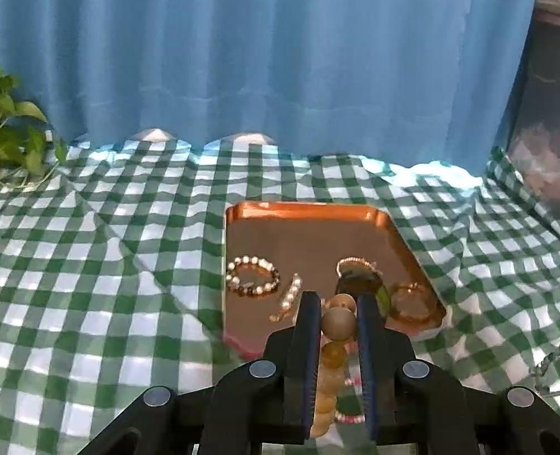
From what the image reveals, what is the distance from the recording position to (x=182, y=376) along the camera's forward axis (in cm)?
29.5

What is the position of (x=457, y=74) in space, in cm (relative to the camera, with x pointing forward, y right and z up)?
(55.1, 33.4, 29.6)

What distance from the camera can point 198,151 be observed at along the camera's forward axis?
0.663 metres

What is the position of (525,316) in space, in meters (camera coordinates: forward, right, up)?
(0.355, 0.313, -0.123)

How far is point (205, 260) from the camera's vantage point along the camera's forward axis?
16.48 inches

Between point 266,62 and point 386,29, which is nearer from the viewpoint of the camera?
point 386,29

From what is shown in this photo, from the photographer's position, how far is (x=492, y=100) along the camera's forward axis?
1.846 ft

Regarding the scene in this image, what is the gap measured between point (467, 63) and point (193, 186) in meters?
0.568

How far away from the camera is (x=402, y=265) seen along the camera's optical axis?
1.487 ft

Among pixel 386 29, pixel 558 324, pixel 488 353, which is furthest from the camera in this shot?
pixel 386 29

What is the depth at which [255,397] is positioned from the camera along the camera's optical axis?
7.0 centimetres

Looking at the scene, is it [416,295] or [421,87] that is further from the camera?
[421,87]

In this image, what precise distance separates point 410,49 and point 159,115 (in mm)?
498

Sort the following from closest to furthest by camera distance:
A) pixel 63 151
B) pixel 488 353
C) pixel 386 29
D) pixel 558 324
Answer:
pixel 488 353 < pixel 558 324 < pixel 386 29 < pixel 63 151

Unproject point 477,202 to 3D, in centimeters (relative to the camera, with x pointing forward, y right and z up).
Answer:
(60.9, 39.6, 4.8)

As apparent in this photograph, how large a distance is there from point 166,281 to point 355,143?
0.445 metres

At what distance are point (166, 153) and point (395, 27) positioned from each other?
490mm

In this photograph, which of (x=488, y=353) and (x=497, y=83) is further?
(x=497, y=83)

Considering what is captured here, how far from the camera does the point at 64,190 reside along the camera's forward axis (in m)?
0.510

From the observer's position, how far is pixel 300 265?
44.0 cm

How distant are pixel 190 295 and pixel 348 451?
9.06 inches

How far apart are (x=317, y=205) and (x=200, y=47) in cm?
34.2

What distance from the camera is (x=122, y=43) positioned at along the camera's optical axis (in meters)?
0.518
